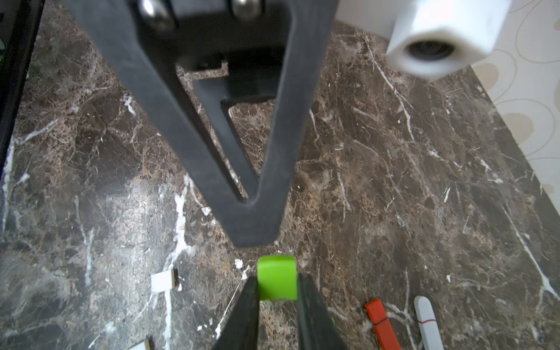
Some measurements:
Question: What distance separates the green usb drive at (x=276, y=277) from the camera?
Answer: 0.091 m

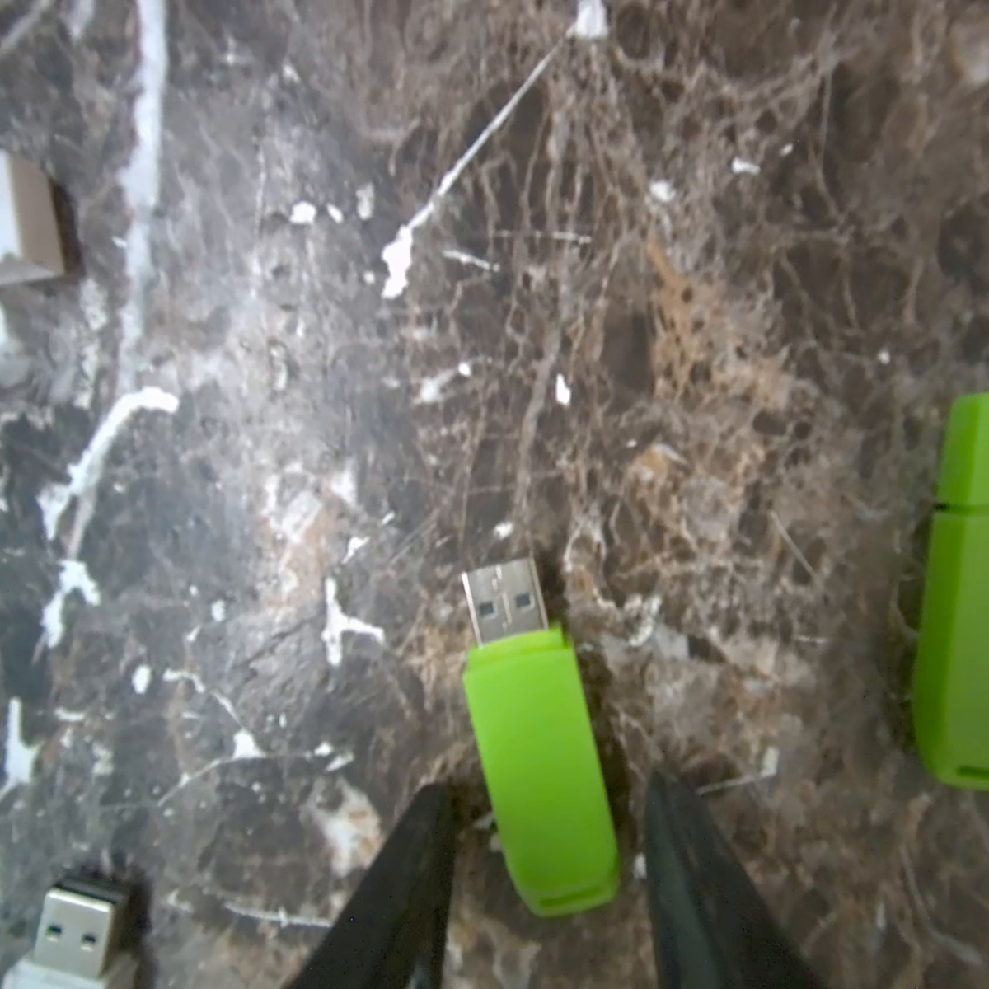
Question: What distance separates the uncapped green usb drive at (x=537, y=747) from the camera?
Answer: 0.088 m

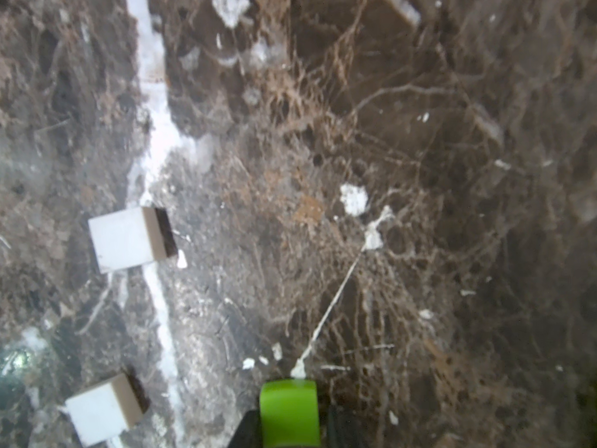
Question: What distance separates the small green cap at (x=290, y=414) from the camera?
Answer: 0.090 m

